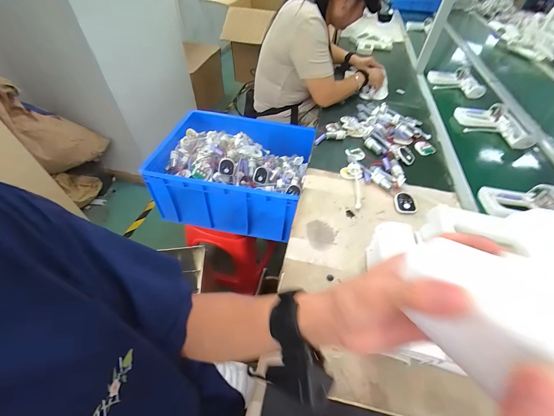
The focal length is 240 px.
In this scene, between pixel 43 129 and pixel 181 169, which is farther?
pixel 43 129

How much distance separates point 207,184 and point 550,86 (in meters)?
1.946

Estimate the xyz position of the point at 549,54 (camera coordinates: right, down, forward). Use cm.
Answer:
(151.9, -85.5, 135.3)

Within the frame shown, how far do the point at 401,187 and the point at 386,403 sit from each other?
471 millimetres

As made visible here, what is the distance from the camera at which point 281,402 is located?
1.184ft

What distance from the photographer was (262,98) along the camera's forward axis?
1053 mm

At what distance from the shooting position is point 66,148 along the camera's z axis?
4.085 ft

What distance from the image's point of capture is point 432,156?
2.479 ft

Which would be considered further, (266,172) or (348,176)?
(266,172)

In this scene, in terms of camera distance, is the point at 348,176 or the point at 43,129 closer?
the point at 348,176

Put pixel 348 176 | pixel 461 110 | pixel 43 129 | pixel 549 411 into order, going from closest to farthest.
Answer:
pixel 549 411
pixel 348 176
pixel 461 110
pixel 43 129

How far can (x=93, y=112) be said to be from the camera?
1305 millimetres

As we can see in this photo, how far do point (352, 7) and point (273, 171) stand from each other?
0.597 metres

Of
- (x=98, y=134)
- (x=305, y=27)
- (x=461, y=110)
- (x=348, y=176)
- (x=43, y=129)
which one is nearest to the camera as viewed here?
(x=348, y=176)

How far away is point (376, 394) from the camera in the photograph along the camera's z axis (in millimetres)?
363

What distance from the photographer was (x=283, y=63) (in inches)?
34.48

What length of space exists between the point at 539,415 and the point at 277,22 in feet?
3.271

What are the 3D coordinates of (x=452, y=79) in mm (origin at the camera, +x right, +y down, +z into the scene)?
(826, -604, 1140)

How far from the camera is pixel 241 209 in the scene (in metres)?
0.772

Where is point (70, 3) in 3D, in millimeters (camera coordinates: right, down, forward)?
(-825, -817, 970)

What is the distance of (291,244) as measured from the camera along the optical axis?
557mm

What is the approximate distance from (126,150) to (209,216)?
1047 mm

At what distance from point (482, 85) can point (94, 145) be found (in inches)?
74.84
